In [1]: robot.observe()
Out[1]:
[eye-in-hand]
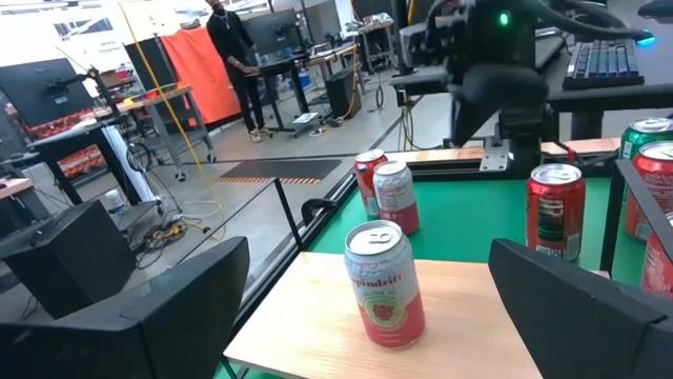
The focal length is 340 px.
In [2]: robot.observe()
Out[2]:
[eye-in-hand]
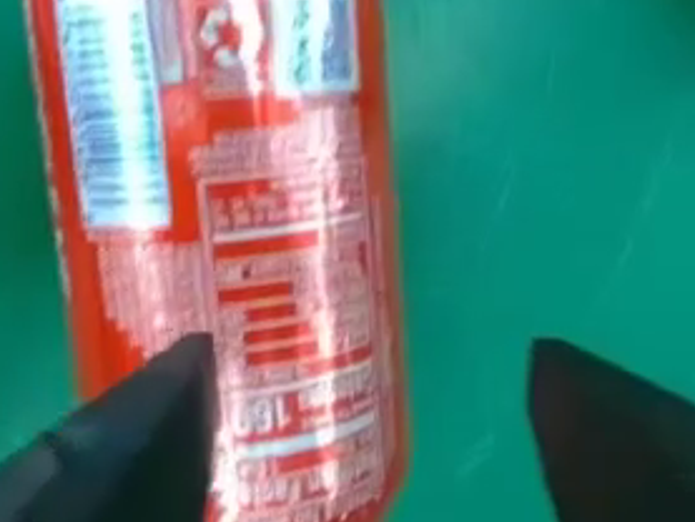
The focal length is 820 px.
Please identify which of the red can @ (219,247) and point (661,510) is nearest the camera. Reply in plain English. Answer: point (661,510)
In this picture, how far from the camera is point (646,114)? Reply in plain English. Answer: Its depth is about 0.20 meters.
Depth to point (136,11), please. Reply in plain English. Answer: Estimated at 0.11 meters.
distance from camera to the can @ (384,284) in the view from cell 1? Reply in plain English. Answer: I'd say 0.31 meters.
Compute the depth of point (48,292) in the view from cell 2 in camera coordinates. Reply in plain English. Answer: Close to 0.18 meters.
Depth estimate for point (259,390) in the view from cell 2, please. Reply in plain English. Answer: About 0.12 meters from the camera.
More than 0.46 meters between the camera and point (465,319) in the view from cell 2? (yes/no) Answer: no
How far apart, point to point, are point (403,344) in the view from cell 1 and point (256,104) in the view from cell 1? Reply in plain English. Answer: The distance is about 4.50 meters.
